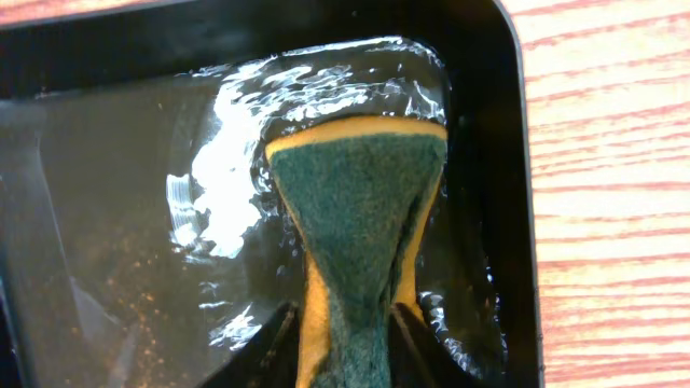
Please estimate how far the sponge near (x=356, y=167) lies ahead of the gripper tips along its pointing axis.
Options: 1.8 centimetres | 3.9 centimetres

1.8 centimetres

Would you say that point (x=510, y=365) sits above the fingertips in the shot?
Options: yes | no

no

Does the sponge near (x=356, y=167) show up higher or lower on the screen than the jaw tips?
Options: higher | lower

higher

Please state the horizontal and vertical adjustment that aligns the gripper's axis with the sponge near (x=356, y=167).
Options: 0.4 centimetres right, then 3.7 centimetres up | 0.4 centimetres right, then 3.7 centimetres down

0.4 centimetres right, then 3.7 centimetres up

